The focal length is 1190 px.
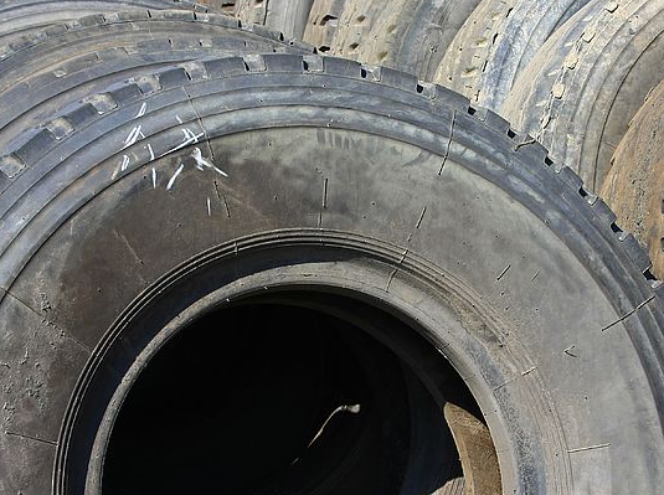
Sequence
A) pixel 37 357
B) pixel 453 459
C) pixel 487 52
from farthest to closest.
1. pixel 487 52
2. pixel 453 459
3. pixel 37 357

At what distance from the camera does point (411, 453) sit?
11.1 ft

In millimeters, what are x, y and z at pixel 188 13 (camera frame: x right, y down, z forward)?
(-439, -716, 3650)

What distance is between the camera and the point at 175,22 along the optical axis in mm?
3510

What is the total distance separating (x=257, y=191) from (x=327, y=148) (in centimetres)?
19

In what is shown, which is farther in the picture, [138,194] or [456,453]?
[456,453]

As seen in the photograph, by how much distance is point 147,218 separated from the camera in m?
2.54

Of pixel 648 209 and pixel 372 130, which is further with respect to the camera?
pixel 648 209

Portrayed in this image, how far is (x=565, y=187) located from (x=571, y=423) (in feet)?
1.86

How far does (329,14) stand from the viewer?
4920mm

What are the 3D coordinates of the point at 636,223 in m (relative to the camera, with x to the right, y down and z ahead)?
(0.91, -0.07, 3.53)

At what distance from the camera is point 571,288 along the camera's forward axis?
2.83 meters

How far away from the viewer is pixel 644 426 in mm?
2797

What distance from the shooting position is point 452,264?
9.15ft

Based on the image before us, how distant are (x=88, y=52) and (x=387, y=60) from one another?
1.56 m

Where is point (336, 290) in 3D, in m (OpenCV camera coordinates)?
(0.01, 0.10, 2.78)

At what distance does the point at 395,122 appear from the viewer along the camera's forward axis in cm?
276

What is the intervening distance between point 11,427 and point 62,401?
0.37 feet

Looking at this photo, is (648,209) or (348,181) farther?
(648,209)

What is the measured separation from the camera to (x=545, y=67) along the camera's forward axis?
12.9ft

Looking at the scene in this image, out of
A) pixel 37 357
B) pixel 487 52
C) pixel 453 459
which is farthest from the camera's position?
pixel 487 52

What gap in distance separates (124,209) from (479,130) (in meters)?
0.88

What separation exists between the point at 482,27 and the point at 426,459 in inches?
66.5
